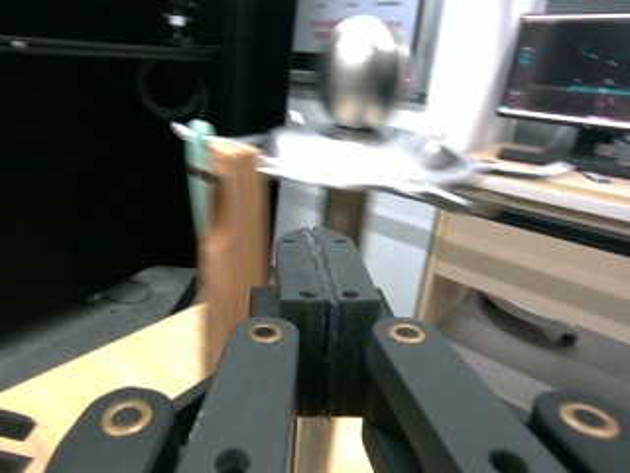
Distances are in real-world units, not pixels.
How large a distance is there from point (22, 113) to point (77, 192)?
1.034ft

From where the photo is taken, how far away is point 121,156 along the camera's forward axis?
149.9 centimetres

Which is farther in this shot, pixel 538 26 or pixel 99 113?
pixel 538 26

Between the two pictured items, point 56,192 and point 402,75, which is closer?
point 402,75

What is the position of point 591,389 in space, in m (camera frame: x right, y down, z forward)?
(0.969, 0.539, 1.597)

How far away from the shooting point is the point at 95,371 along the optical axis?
0.576m

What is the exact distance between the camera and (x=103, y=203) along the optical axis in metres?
1.509

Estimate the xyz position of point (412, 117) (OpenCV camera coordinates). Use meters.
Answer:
(0.327, -0.405, 1.489)

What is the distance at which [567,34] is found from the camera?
1.525 meters

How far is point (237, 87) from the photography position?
1482mm

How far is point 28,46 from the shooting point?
3.389ft

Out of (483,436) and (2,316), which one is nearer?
(483,436)

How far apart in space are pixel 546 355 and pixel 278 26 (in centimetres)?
160.2

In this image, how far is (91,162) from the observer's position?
1414 millimetres

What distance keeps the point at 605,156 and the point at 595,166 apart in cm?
21.1

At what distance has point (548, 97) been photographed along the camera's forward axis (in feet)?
5.258

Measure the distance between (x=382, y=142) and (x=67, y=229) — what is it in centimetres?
156.6
